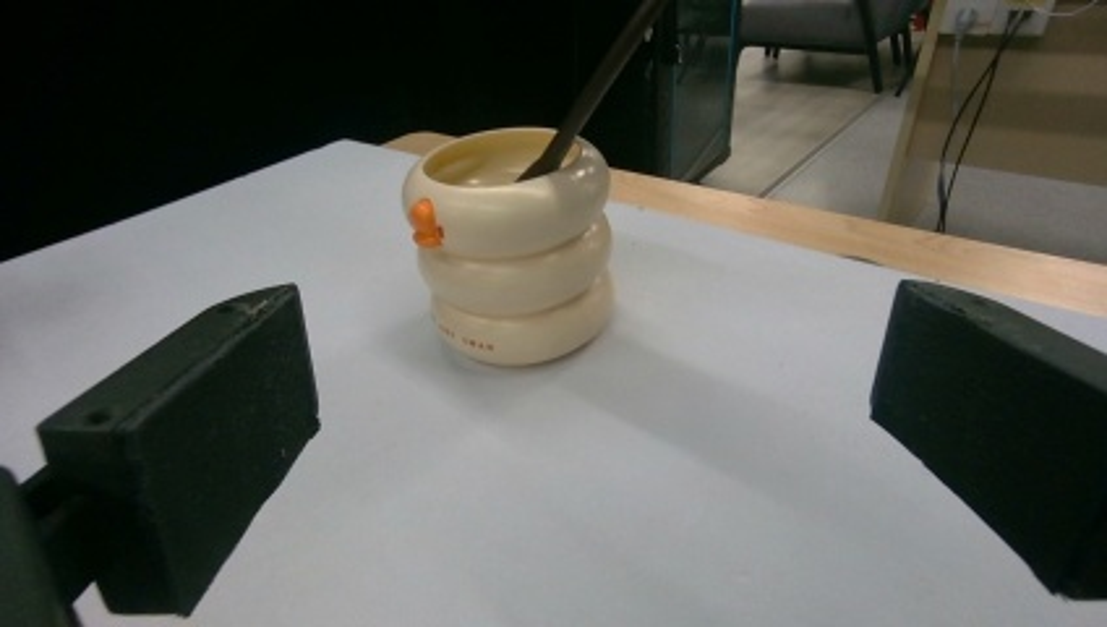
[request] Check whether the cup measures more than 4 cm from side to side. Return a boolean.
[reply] true
